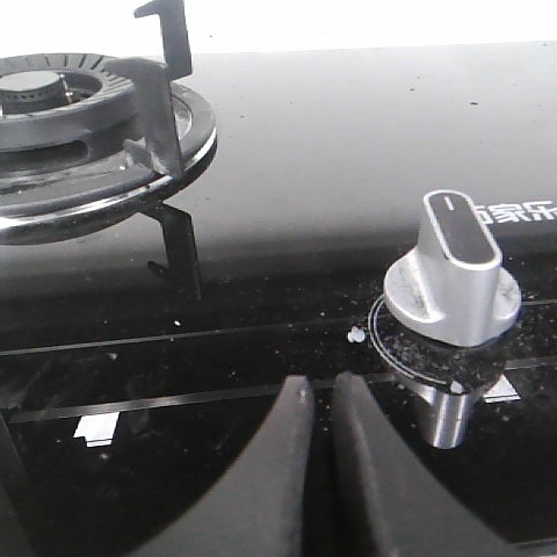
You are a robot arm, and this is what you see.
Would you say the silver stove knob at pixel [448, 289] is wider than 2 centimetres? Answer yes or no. yes
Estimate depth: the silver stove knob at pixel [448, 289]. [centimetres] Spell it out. sixteen centimetres
